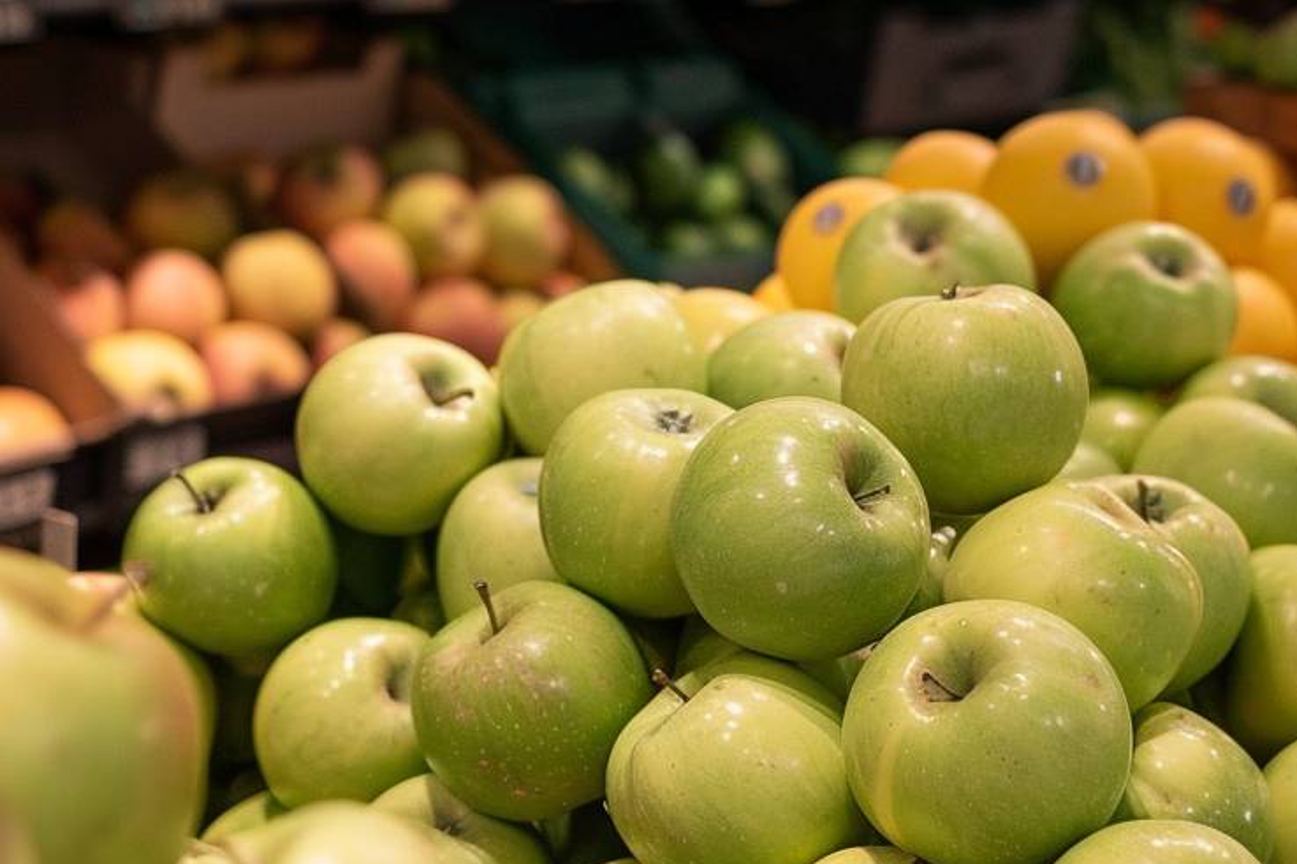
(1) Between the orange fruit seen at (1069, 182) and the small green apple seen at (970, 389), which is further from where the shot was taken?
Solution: I'd go with the orange fruit.
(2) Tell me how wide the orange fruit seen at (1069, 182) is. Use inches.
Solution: I'd put it at 2.7 inches.
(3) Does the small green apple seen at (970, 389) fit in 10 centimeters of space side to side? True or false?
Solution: true
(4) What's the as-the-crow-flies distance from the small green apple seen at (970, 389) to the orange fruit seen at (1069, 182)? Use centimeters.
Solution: 26.1 centimeters or so.
